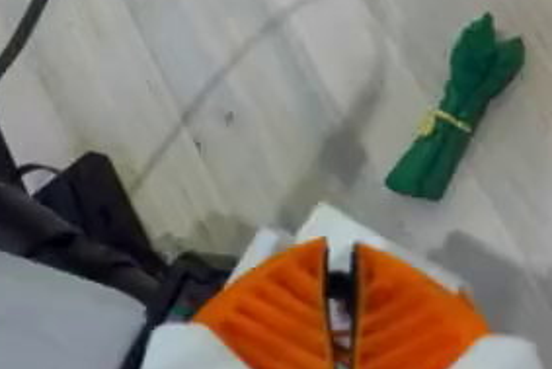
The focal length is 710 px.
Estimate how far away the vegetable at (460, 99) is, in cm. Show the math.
Real span ≈ 9.2 cm
Edge pixels: (402, 194), (499, 37)
Span in pixels = √((499 − 402)² + (194 − 37)²) = 185 px
Distance from the camera = focal length × real span ÷ span in pixels = 710 × 9.2 ÷ 185 = 35.3 cm
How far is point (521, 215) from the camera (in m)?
0.370
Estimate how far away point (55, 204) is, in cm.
46.5
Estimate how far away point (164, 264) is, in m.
0.446
